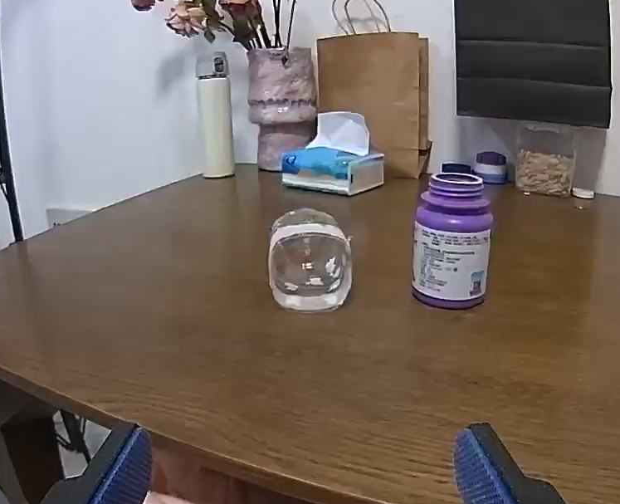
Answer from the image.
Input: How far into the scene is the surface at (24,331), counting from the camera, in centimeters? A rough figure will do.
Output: 37 centimeters
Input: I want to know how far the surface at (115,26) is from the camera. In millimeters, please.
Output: 1167 millimeters
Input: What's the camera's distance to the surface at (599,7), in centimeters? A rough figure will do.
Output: 61 centimeters
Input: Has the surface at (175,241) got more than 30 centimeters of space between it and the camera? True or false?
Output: true
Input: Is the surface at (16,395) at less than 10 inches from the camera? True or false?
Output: false
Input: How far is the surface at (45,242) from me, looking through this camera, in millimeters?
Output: 616 millimeters
